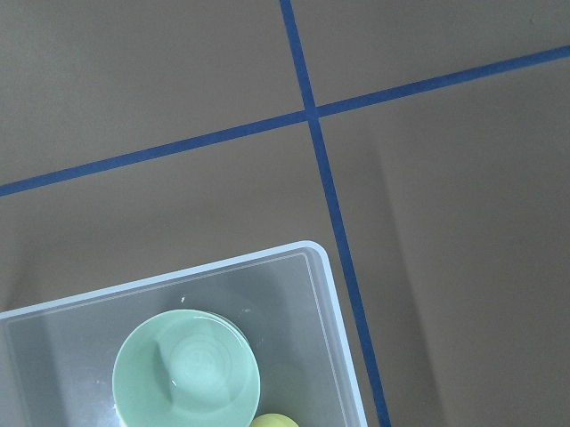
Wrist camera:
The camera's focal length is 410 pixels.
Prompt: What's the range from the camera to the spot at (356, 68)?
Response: The spot at (356, 68) sits about 36 cm away.

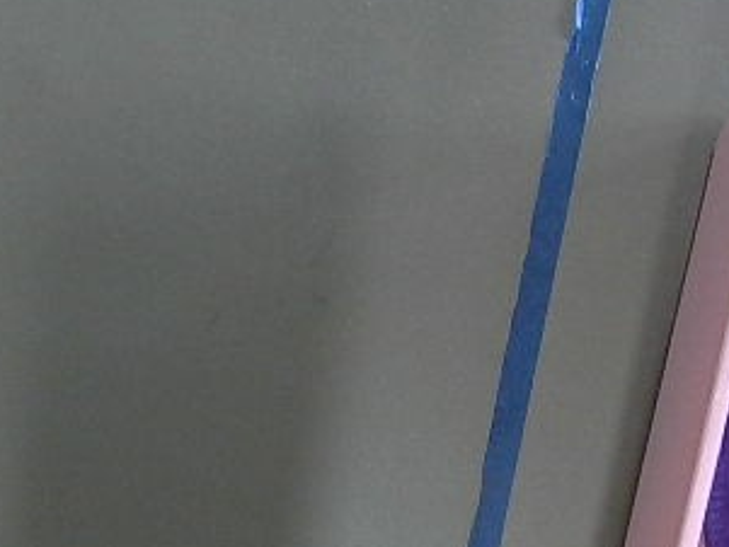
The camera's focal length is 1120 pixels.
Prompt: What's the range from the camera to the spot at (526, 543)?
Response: The spot at (526, 543) sits about 34 cm away.

